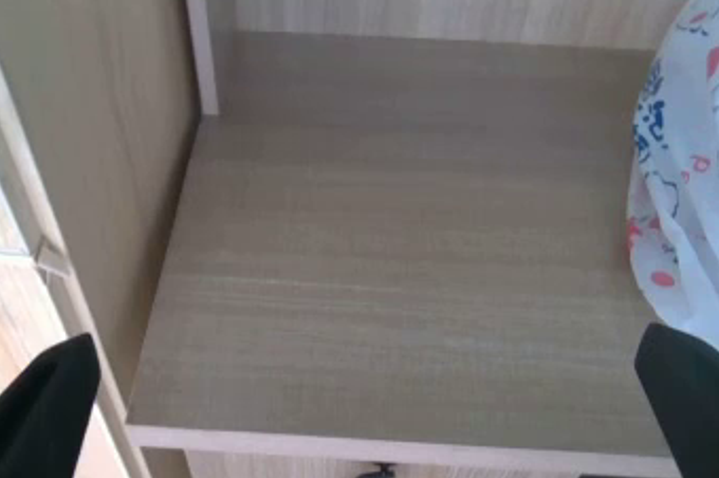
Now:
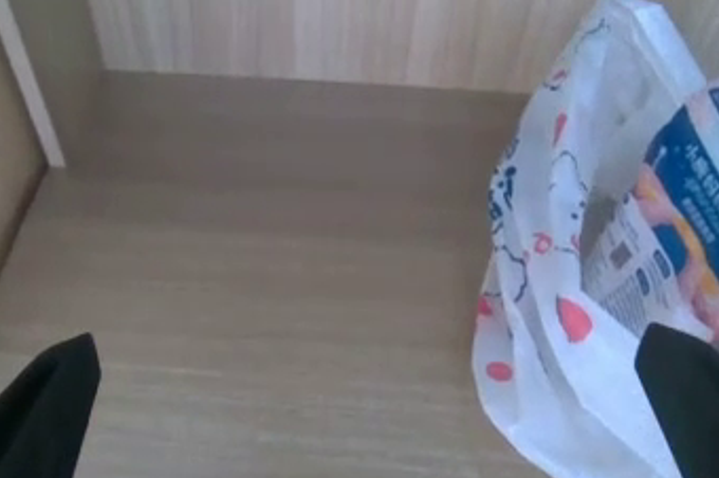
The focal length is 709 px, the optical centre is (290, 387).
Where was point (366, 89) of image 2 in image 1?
[484, 47]
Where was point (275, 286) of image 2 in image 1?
[433, 217]
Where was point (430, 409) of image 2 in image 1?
[593, 319]
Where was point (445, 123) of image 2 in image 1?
[561, 76]
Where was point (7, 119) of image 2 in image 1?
[180, 65]
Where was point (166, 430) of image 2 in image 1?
[357, 338]
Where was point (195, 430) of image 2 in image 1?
[384, 338]
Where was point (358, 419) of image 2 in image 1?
[530, 328]
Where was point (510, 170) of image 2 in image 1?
[658, 104]
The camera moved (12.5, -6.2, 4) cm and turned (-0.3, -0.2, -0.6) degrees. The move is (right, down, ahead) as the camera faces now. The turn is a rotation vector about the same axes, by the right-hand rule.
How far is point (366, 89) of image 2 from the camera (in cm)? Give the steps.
In image 1: (484, 47)
Lens distortion: small
Corrected for the turn = (484, 47) rotated by (0.3, 0.2, 0.6) degrees = (491, 44)
Shift in x = 491 − 366 = 125 px
Pixels from centre = 491 − 290 = 201 px
Depth = (focal length × move right − pixels from centre × move ahead) / shift = (709 × 12.5 − 201 × 4) / 125 = (8862.5 − 804) / 125 = 8058.5 / 125 = 64.5 cm
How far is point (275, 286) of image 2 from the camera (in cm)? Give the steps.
In image 1: (433, 217)
Lens distortion: small
Corrected for the turn = (433, 217) rotated by (0.3, 0.2, 0.6) degrees = (438, 214)
Shift in x = 438 − 275 = 163 px
Pixels from centre = 438 − 290 = 148 px
Depth = (focal length × move right − pixels from centre × move ahead) / shift = (709 × 12.5 − 148 × 4) / 163 = (8862.5 − 592) / 163 = 8270.5 / 163 = 50.7 cm
